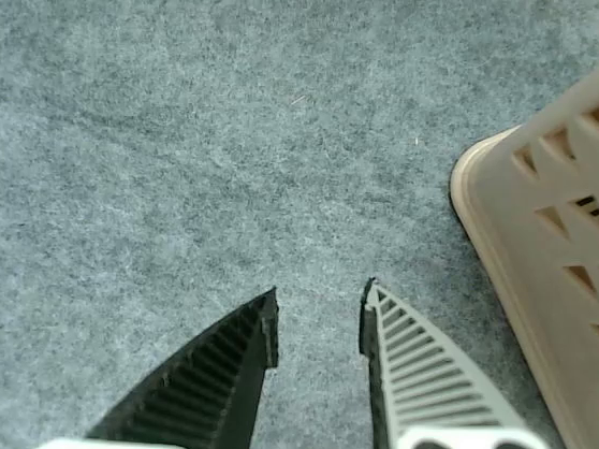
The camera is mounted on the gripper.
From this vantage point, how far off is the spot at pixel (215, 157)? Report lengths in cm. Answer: around 16.8 cm
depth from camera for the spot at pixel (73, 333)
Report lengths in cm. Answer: around 16.2 cm
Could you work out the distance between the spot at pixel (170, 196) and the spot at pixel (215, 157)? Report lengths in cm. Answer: around 2.0 cm
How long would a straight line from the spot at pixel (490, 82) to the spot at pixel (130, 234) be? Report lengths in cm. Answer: around 13.5 cm
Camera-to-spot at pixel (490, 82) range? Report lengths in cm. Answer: around 17.1 cm
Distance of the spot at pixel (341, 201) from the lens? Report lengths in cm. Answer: around 16.6 cm
